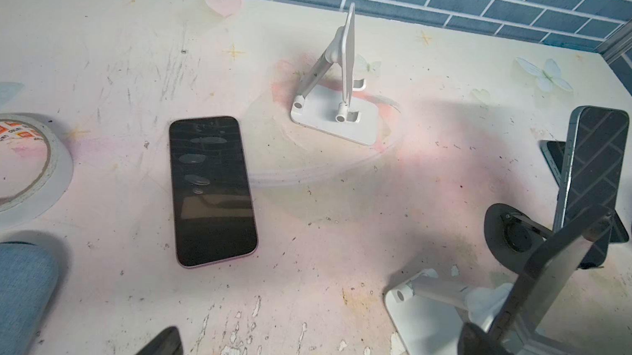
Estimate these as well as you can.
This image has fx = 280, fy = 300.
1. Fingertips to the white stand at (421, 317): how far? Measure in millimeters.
Roughly 218 millimetres.
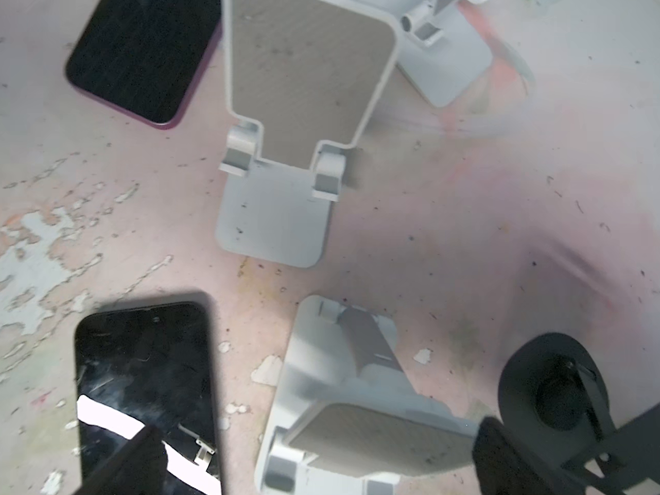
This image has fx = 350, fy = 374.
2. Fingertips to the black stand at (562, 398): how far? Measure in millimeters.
Roughly 232 millimetres.
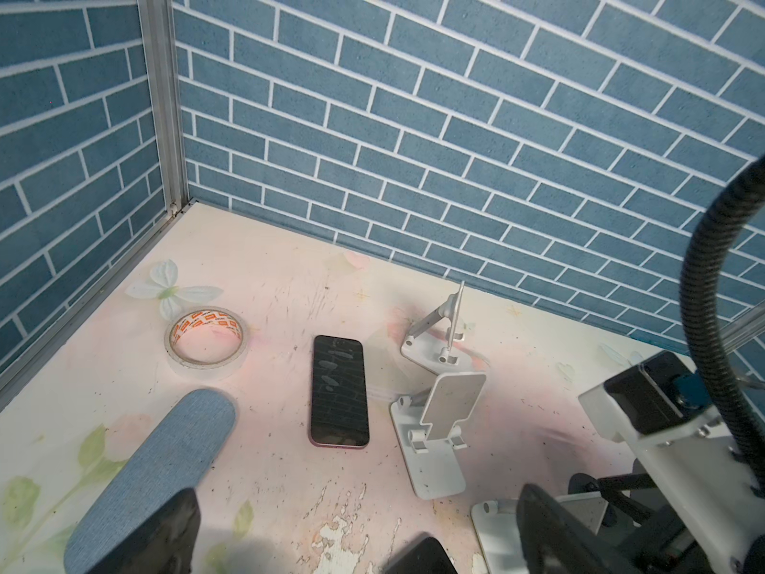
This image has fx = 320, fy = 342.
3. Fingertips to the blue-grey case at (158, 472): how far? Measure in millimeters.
Roughly 264 millimetres.
